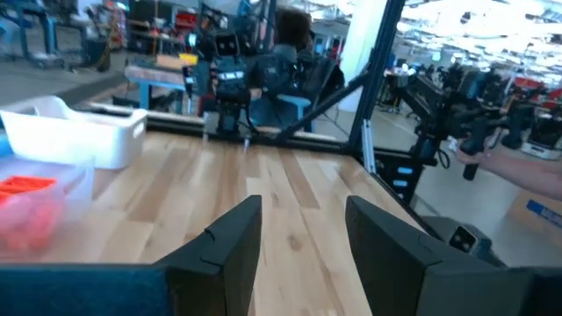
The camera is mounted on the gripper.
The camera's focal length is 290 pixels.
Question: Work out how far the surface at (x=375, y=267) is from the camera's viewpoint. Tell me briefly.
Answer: Maybe 0.08 m.

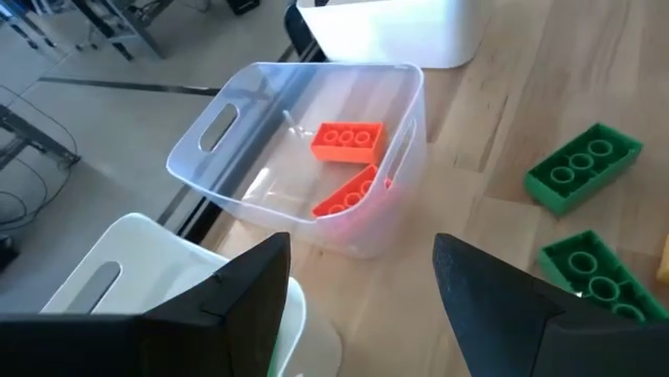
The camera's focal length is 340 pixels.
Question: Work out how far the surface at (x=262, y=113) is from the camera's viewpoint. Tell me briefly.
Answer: Maybe 0.37 m.

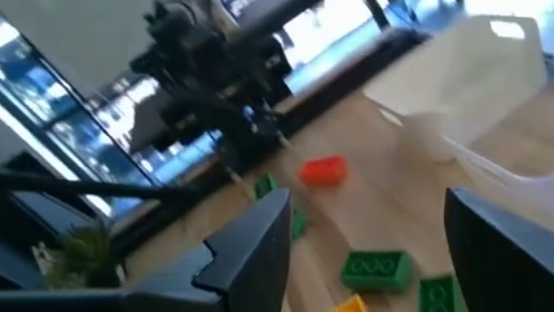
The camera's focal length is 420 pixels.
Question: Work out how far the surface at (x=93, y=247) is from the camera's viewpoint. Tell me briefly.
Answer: Maybe 0.67 m.

